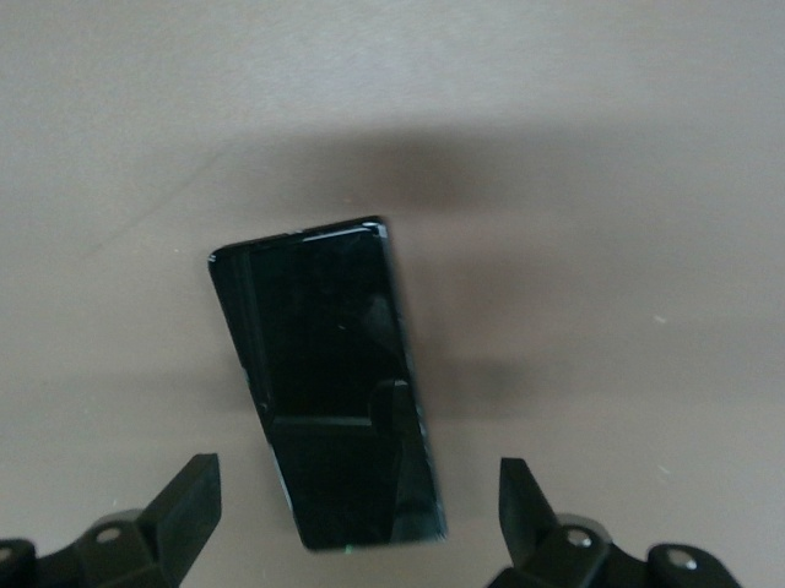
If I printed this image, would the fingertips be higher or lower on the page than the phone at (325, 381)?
Lower.

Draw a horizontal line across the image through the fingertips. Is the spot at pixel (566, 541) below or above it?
Below.

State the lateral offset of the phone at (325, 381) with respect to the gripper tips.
Left 1.9 cm.

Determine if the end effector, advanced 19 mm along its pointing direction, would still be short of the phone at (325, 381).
Yes.

